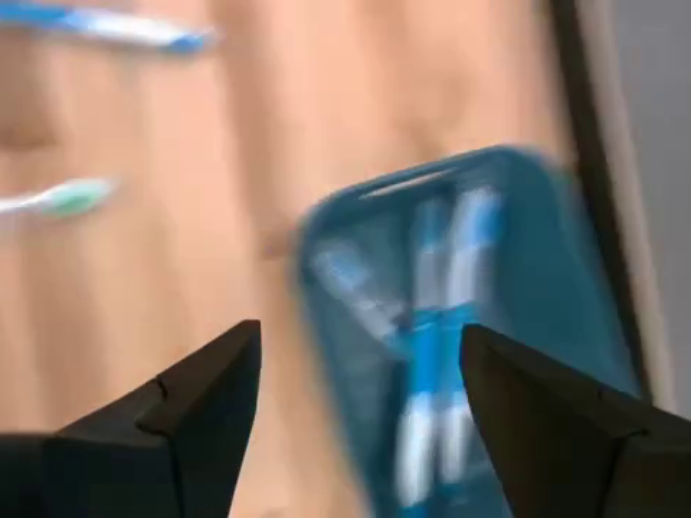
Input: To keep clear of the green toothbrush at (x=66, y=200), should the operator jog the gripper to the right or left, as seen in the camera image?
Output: right
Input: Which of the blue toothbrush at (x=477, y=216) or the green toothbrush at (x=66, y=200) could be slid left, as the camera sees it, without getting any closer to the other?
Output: the green toothbrush
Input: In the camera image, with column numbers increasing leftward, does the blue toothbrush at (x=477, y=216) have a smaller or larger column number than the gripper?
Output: smaller
